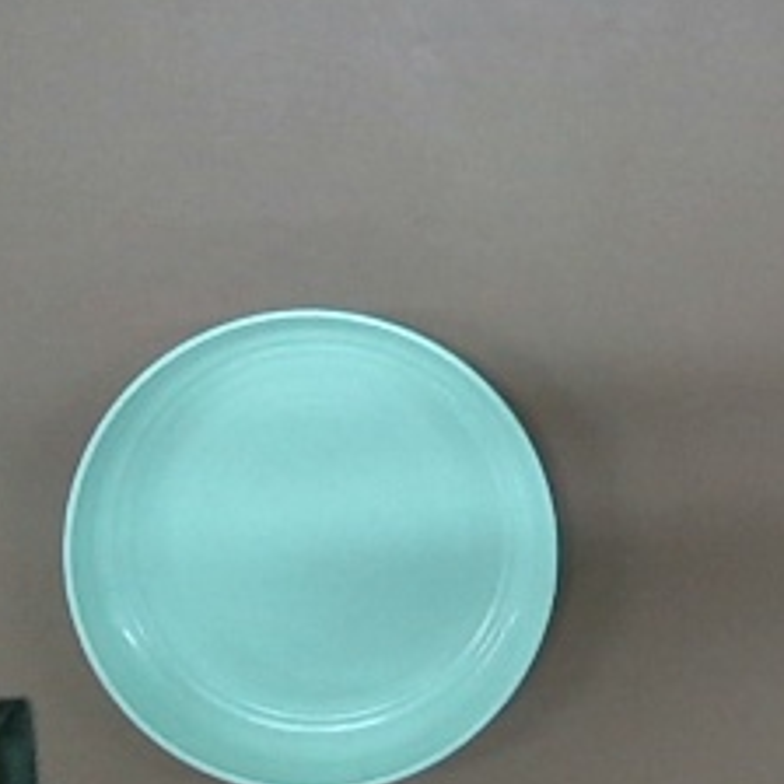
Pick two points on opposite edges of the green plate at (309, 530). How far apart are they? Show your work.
Physical span ≈ 19.7 cm
Edge pixels: (64, 553), (554, 553)
Span in the image = 554 - 64 = 490 px
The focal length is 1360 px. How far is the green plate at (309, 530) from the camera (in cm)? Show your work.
Depth = focal length × physical span / span in the image = 1360 × 19.7 / 490 = 54.7 cm
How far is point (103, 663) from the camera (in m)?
0.542
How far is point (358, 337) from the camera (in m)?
0.556
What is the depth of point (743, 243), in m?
0.568
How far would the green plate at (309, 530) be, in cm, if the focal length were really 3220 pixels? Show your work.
Depth = focal length × physical span / span in the image = 3220 × 19.7 / 490 = 129.5 cm
